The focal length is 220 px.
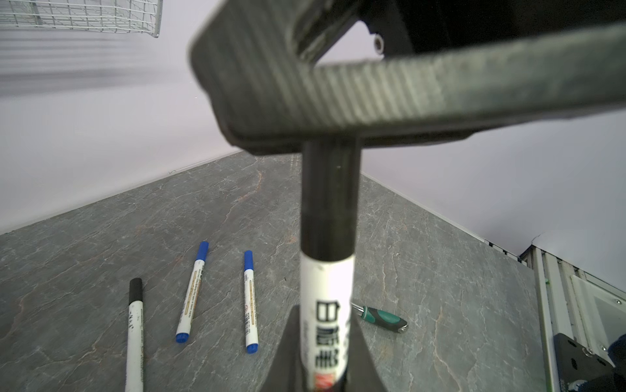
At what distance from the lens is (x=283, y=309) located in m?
0.310

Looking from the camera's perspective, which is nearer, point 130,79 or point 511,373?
point 511,373

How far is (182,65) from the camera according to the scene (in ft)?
1.461

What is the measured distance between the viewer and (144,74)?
40.5 cm

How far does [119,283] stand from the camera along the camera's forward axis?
0.984 ft

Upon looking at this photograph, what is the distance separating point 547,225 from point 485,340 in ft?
1.101

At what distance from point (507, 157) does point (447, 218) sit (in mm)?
187

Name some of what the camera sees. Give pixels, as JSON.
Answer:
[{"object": "white pen", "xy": [326, 288]}]

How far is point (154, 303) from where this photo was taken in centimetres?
28.9

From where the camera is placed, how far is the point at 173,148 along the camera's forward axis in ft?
1.615

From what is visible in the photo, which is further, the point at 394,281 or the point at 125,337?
the point at 394,281

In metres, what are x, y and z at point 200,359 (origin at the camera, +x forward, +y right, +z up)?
(0.253, -0.135, -0.179)

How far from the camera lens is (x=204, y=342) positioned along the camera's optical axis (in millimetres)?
266

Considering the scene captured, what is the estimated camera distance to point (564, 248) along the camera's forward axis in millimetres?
483

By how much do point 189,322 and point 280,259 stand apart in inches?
5.73

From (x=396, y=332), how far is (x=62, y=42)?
621 mm

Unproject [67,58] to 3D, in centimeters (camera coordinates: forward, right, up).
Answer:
(32.9, -37.5, 18.8)

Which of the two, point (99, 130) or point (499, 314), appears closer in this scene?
point (499, 314)
